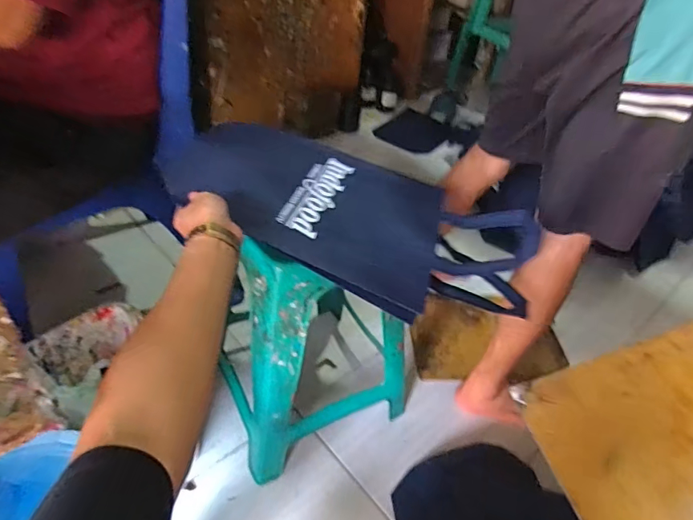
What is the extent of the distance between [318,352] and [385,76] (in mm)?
1648

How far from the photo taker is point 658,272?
1.502 meters

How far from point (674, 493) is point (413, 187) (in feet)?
1.814

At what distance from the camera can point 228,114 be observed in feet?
5.743

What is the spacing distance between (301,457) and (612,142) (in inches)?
31.37

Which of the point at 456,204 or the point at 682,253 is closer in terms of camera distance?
the point at 456,204

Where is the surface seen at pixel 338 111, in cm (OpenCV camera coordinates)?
(-2.9, -63.4, 200.8)

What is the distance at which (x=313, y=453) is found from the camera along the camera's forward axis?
967mm

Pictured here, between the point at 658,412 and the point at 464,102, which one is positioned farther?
the point at 464,102

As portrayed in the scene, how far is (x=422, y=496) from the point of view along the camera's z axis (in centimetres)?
82.1

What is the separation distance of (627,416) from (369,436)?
0.665 metres

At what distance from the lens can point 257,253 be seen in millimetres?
673

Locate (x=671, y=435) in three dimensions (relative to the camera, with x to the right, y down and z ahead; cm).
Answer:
(28.4, 15.3, 39.9)

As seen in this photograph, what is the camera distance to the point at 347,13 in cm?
184.2

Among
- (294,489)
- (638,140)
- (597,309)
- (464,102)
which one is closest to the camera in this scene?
(638,140)

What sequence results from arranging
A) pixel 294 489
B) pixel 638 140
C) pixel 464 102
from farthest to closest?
1. pixel 464 102
2. pixel 294 489
3. pixel 638 140

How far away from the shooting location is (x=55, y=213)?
2.819 feet

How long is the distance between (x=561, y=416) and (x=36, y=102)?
33.23 inches

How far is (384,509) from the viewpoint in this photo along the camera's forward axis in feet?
2.873

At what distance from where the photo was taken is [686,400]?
16.37 inches

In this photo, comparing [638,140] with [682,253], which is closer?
[638,140]

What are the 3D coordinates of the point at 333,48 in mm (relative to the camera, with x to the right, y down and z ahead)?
(-49, -846, 1871)

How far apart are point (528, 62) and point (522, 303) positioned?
38.0cm
